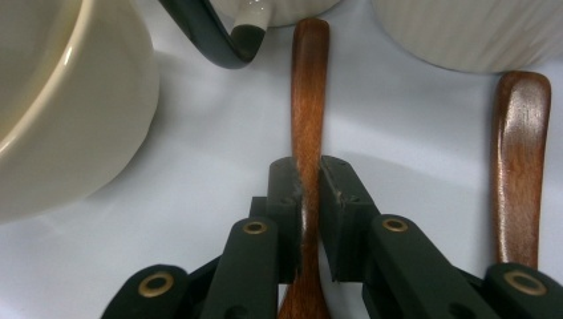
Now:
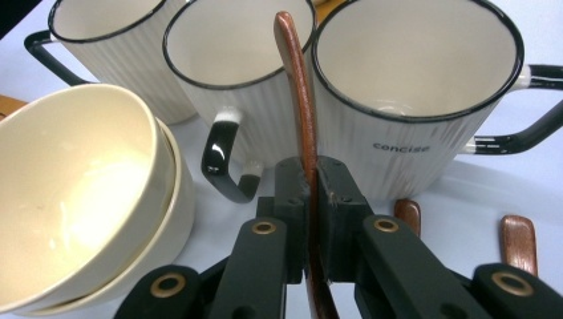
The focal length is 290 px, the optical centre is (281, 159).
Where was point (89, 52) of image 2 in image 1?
out of view
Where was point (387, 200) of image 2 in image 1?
[486, 73]
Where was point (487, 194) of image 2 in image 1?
out of view
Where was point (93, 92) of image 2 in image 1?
out of view
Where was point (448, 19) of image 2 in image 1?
out of view
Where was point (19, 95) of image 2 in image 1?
out of view
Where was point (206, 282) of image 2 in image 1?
on the gripper
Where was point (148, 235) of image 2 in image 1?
[17, 95]
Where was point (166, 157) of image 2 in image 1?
out of view
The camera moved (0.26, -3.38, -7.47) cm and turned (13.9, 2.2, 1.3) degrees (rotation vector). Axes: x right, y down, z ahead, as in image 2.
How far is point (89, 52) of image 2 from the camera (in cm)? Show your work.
Match in image 1: out of view, so can't triangulate
Depth: about 17.9 cm
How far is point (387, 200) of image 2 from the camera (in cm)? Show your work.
Match in image 1: (486, 73)
Lens distortion: small
Corrected for the turn = (486, 73) rotated by (-13.9, -2.2, -1.3) degrees = (461, 143)
Shift in x = 461 - 387 = 74 px
Pixels from centre = 461 - 281 = 180 px
Depth = (focal length * move right - pixels from centre * move ahead) / shift = (290 * 0.26 - 180 * (-7.47)) / 74 = (75.4 - (-1344.6)) / 74 = 1420 / 74 = 19.2 cm
